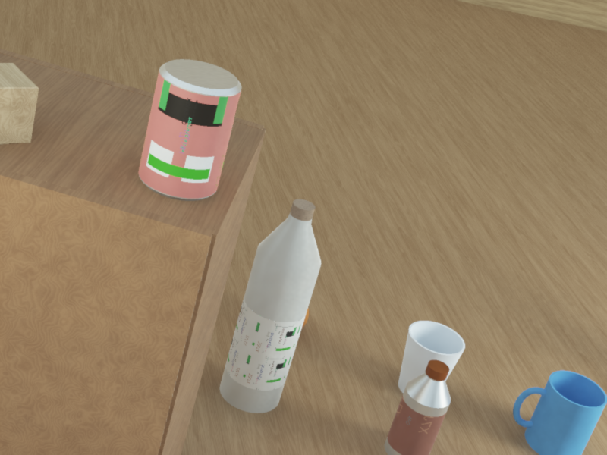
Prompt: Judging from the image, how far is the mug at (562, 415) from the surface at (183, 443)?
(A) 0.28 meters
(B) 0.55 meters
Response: B

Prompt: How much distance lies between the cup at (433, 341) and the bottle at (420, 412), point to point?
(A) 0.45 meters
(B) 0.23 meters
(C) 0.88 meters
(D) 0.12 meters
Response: B

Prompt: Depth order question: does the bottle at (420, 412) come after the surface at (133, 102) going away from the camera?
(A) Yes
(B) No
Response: A

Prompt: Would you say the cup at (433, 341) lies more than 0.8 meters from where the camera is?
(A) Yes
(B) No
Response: A

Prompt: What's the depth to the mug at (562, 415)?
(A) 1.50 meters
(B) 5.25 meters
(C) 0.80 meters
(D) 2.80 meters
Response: A

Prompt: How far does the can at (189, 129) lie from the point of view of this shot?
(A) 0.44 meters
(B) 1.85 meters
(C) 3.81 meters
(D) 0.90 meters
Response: D

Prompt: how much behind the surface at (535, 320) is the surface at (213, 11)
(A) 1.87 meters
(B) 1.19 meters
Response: B

